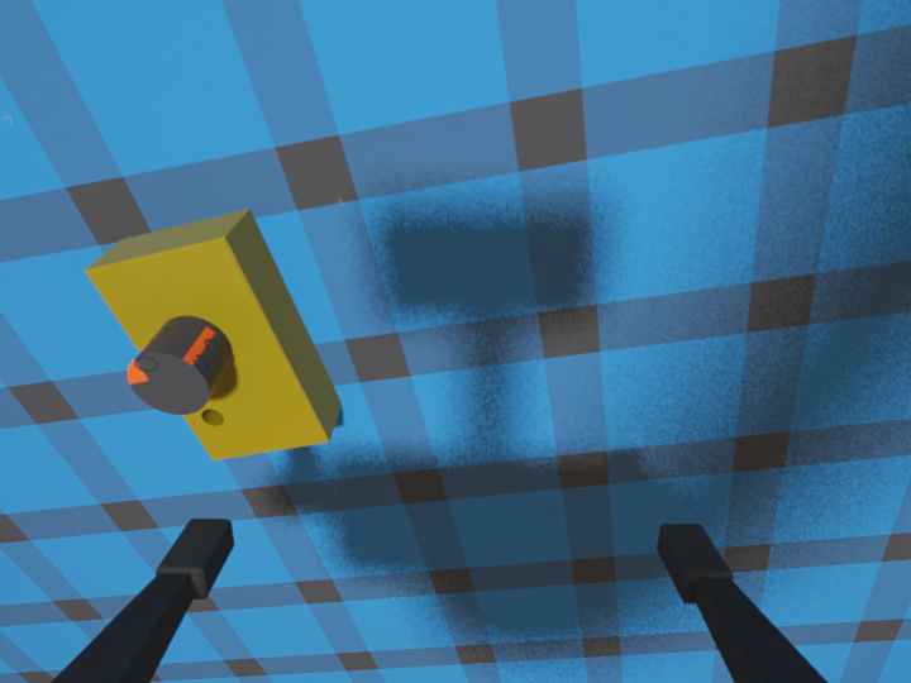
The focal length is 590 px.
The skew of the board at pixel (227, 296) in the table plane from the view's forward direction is 18°.
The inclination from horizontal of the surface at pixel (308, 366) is 90°.
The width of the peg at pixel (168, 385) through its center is 17 mm.
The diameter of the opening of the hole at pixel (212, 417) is 6 mm.
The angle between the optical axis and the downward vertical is 35°.
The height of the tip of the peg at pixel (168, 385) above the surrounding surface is 15 mm.
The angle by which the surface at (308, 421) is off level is 1°.
